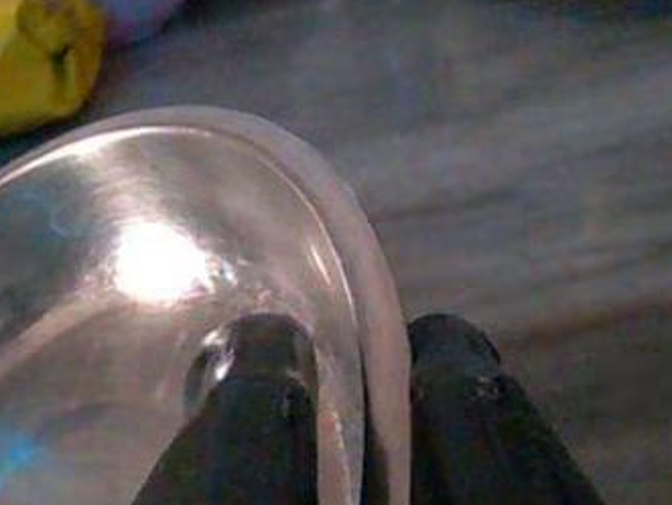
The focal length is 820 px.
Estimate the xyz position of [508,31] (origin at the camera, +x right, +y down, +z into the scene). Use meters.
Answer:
(0.067, -0.086, 0.332)

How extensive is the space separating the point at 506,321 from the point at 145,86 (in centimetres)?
22.8

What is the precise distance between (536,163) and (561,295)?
0.205ft

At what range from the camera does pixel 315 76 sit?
325 millimetres

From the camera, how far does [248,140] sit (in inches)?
5.05

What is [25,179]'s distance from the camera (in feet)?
0.527

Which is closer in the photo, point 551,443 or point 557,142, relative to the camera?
point 551,443

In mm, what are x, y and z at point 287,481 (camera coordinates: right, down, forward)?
(-4, 19, 67)

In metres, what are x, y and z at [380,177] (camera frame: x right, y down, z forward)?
(0.013, -0.022, 0.247)

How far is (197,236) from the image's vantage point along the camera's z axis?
14.8 centimetres

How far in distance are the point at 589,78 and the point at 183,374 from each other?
0.632 ft

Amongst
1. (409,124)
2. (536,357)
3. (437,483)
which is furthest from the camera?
(409,124)

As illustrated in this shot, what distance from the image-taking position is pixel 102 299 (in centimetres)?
16.4

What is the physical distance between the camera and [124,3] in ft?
1.353

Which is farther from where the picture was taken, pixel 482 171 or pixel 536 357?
pixel 482 171

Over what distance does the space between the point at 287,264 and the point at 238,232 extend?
0.015 metres

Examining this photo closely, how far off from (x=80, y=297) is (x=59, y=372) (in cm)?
1.6

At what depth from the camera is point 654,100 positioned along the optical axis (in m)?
0.260

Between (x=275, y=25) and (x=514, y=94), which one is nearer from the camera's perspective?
(x=514, y=94)

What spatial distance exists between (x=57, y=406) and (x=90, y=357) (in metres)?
0.012

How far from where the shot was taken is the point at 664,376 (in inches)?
6.38

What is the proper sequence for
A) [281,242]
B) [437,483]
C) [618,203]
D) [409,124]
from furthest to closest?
[409,124], [618,203], [281,242], [437,483]

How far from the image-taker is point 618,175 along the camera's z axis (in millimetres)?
226
